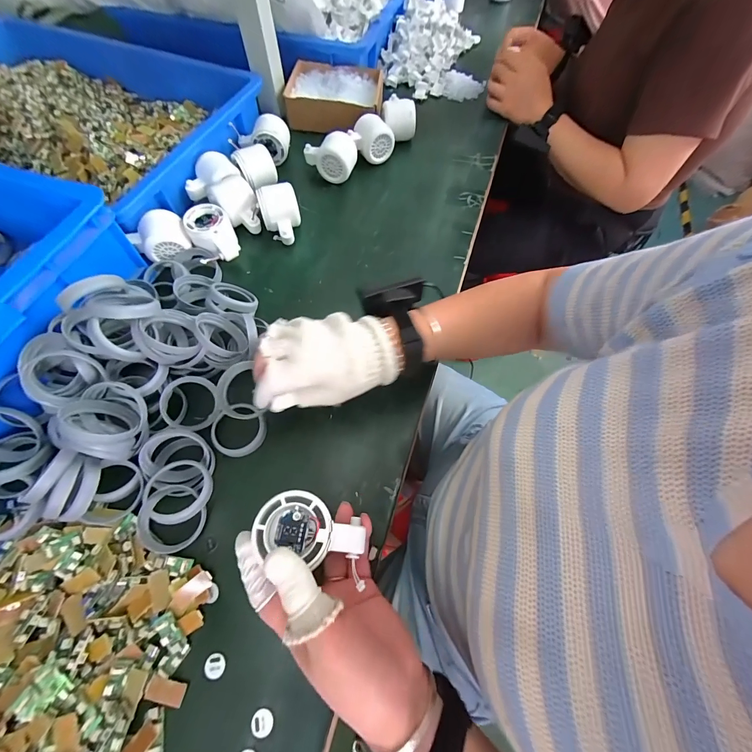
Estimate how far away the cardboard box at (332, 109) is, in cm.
61.6
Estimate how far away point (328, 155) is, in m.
0.509
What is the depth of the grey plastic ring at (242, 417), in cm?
35.8
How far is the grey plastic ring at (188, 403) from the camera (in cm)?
36.0
